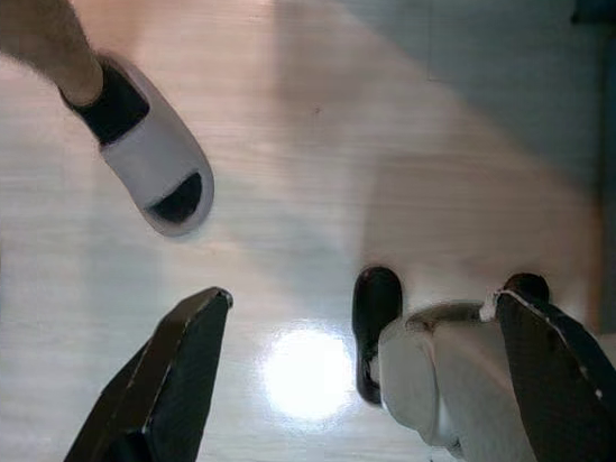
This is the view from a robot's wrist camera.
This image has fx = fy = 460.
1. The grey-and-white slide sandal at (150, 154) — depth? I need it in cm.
56.9 cm
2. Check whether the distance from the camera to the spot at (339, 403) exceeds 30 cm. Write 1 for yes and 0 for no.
1
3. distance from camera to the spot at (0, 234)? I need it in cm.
62.9 cm
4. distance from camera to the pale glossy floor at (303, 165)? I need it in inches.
24.7 in
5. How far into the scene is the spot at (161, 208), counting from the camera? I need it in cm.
59.4 cm
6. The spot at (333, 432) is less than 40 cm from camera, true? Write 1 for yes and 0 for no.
0
